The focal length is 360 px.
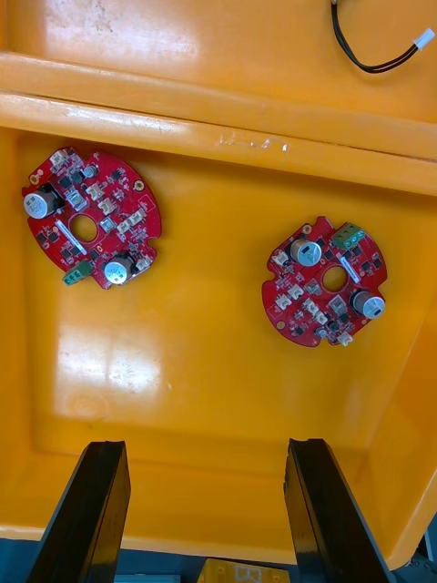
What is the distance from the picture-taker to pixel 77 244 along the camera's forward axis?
0.244 m

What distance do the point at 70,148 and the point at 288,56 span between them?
140 millimetres

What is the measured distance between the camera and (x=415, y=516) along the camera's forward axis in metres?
0.260

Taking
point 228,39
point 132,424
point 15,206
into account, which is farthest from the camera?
point 132,424

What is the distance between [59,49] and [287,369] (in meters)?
0.267

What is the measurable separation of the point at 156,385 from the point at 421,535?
0.759 ft

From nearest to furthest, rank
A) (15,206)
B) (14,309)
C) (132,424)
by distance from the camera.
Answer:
(15,206), (14,309), (132,424)

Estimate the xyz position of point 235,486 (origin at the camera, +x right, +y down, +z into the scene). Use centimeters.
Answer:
(2.3, 18.4, 32.0)

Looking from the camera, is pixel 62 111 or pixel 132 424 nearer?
pixel 62 111

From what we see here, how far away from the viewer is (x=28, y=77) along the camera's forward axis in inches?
6.09

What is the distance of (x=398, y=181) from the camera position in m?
0.172

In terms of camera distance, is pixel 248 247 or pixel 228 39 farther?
pixel 248 247

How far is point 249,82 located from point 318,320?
16.1 cm

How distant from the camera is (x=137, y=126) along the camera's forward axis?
0.533 ft

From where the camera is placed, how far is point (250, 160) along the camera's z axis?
0.169m

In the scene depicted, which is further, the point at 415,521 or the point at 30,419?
the point at 30,419

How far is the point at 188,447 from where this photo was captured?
0.320 meters

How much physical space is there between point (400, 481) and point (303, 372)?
11.1 centimetres

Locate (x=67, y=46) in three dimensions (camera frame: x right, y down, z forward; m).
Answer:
(-0.083, -0.138, 0.206)

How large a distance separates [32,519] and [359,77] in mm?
382

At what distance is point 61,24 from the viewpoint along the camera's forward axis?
202 mm

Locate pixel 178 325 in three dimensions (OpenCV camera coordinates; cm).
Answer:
(-2.3, 3.3, 27.3)

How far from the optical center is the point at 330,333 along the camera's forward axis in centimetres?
26.1
